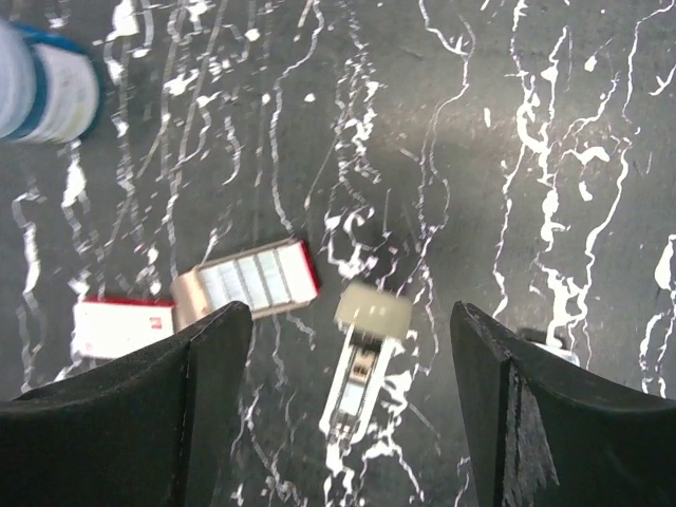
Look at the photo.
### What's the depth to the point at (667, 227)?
Estimated at 24.3 cm.

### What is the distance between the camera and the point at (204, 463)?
Its depth is about 11.0 cm.

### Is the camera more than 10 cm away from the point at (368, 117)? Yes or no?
Yes.

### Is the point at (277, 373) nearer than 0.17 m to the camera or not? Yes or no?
No.

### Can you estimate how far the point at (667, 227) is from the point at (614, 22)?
They're about 11.5 cm apart.

